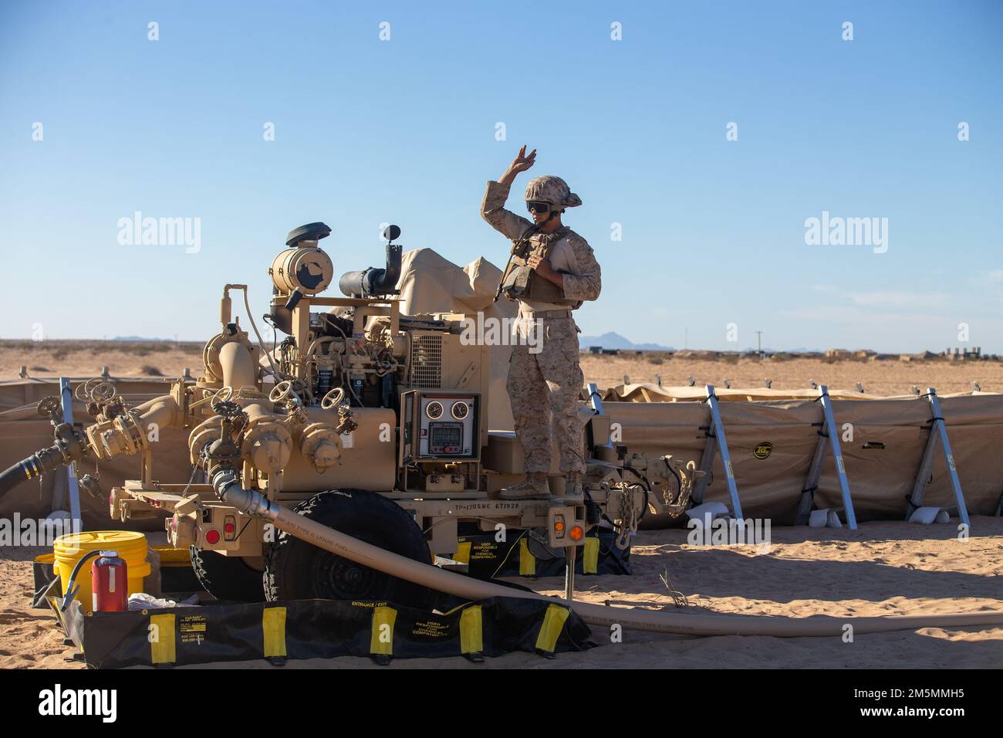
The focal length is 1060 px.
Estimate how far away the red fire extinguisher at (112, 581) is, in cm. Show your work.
Opposite edges: (108, 550), (109, 612)
Real size ≈ 36.1 cm
Apparent size = √((109 − 108)² + (612 − 550)²) = 62 px
Depth = focal length × real size ÷ apparent size = 1060 × 36.1 ÷ 62 = 617.2 cm
